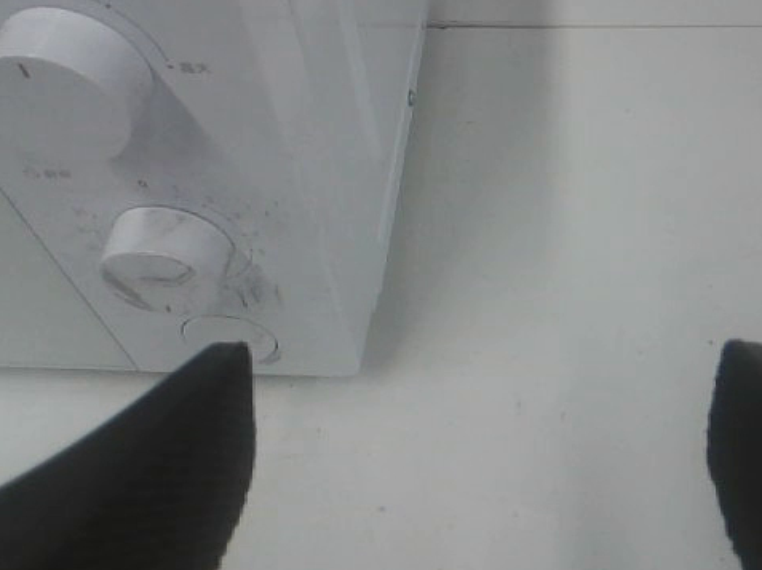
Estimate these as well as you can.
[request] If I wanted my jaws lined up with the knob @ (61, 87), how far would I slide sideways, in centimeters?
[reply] Just about 9.6 cm left.
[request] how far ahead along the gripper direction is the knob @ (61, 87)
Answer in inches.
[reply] Around 3.3 in forward.
